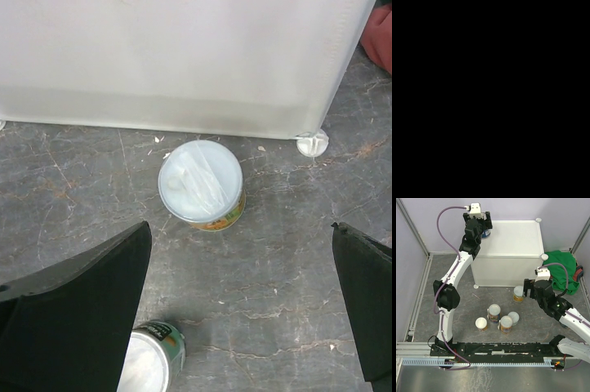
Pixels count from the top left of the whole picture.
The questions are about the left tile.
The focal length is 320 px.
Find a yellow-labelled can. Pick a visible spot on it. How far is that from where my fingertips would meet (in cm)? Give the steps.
Where the fingertips would meet: pixel (240, 233), depth ≈ 14.9 cm
Yellow-labelled can: pixel (201, 184), depth ≈ 27.8 cm
Ahead = object depth − fingertip depth = 27.8 − 14.9 = 12.9 cm
Right of the fingertips ≈ -3.5 cm
Down from the fingertips ≈ -2.8 cm
Straight-line distance = √(ahead² + right² + down²) = √(12.9² + (-3.5)² + (-2.8)²) = 13.7 cm
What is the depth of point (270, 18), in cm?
18.7
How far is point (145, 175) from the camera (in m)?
0.374
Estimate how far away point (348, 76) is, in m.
0.385
